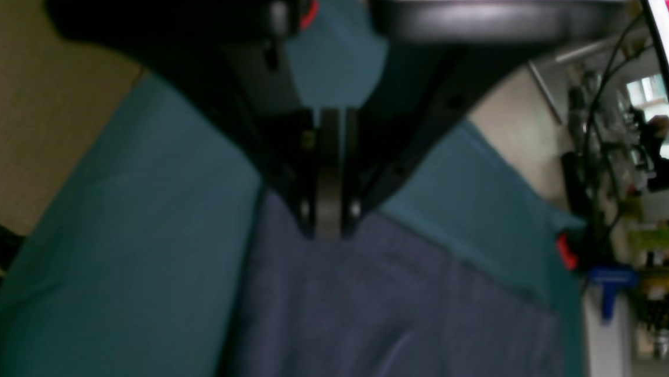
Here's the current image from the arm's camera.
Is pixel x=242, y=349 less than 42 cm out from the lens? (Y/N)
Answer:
Y
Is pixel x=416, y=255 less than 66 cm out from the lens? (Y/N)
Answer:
Y
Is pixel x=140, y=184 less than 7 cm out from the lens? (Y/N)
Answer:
N
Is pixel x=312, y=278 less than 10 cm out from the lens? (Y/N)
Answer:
N
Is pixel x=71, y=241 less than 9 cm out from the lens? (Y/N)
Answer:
N
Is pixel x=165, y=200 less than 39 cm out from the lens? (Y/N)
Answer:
Y
